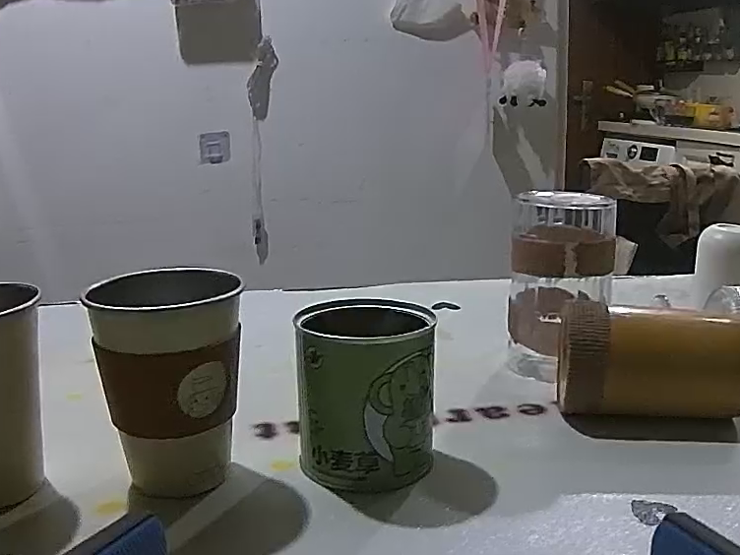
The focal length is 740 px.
Operator: Which way should I push the white cup at pixel (x=729, y=255) to get it farther from the sleeved cup at pixel (x=168, y=378): left or right, from the camera's view?
Robot: right
Operator: With y pointing up, when moving the mouse from the brown bamboo cup at pixel (x=655, y=363) to the white cup at pixel (x=729, y=255), is the vertical offset negative or positive?
Robot: positive
Operator: Flicking between left and right images of a stereo camera here, which would appear to jump more: the sleeved cup at pixel (x=168, y=378) or the white cup at pixel (x=729, y=255)?
Robot: the sleeved cup
Operator: Someone behind the camera is looking at the brown bamboo cup at pixel (x=655, y=363). Which way should they turn their head to see the sleeved cup at pixel (x=168, y=378), right or left?
Robot: left
